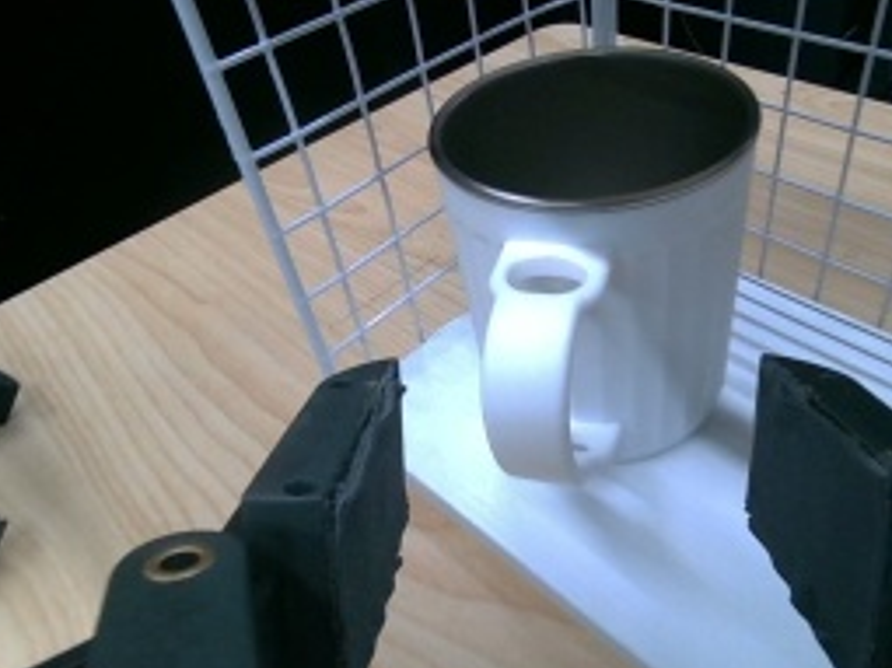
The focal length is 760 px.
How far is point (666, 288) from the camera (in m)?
0.192
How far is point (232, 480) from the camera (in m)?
0.276
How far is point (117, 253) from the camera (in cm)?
39.6
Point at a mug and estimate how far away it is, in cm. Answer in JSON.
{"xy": [592, 141], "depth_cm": 24.5}
